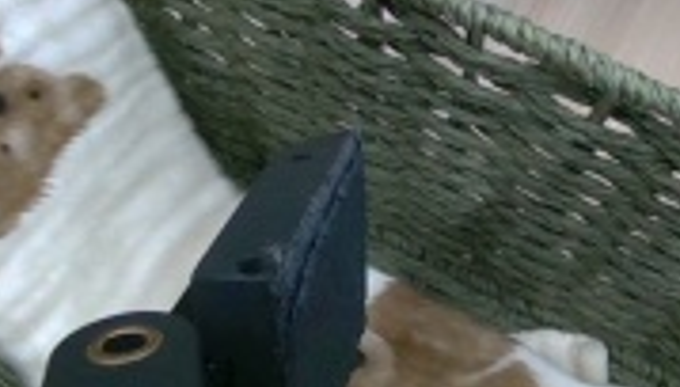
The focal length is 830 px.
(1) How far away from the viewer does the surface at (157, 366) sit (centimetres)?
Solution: Around 6.9 cm.
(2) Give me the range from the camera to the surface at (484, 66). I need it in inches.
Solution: Around 6.3 in.
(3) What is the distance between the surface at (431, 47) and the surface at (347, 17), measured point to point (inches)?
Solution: Around 0.8 in.
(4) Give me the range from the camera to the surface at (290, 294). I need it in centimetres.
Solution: Around 7.6 cm.
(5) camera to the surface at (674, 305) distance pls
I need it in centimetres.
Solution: Around 19.2 cm.
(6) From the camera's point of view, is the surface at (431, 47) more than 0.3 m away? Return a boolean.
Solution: False
